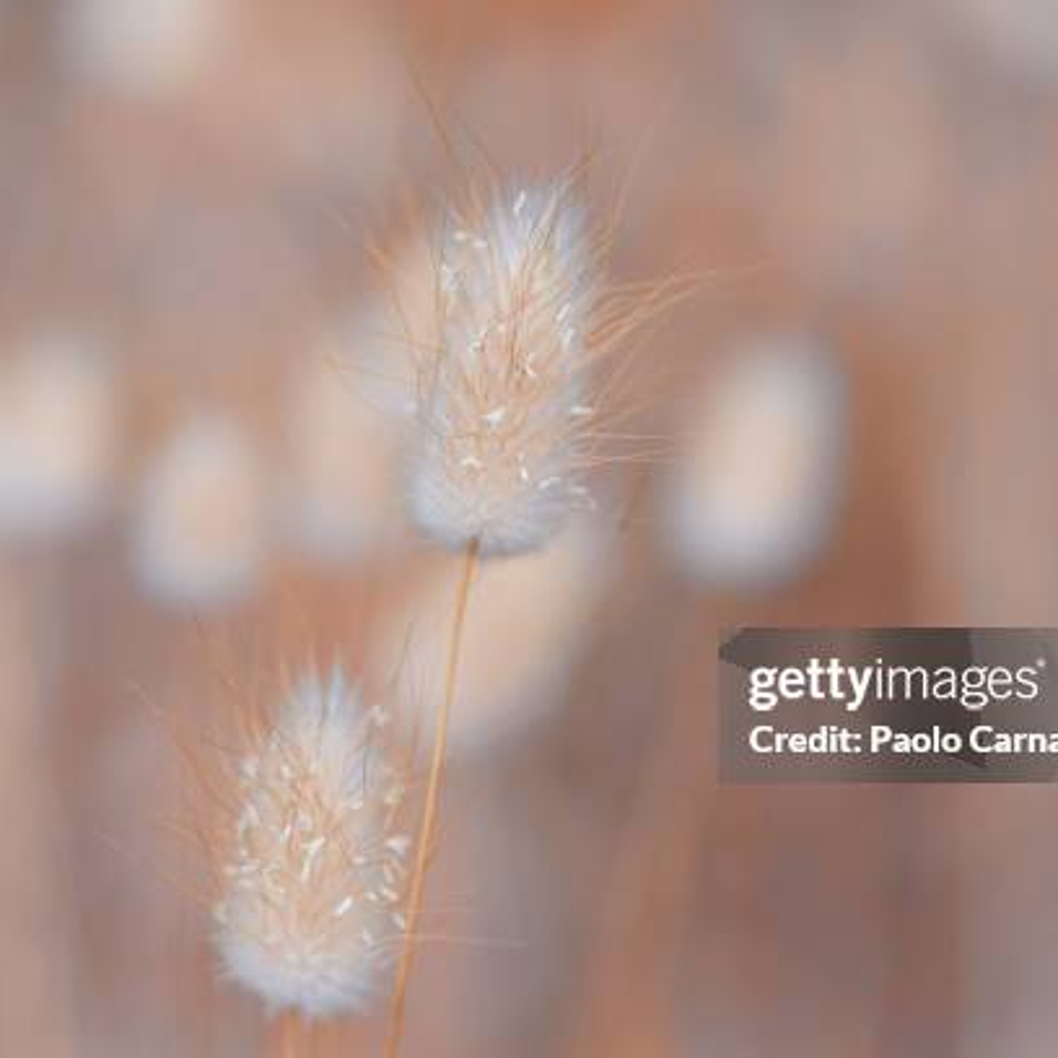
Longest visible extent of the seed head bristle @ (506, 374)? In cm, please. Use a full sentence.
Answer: Judging from the image, the seed head bristle @ (506, 374) is about 2.7 cm long.
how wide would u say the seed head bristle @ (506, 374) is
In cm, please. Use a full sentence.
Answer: Measured across, the seed head bristle @ (506, 374) comes to 1.3 cm.
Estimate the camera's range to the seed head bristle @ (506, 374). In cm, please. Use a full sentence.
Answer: The estimated depth of the seed head bristle @ (506, 374) from the camera is 17.8 cm.
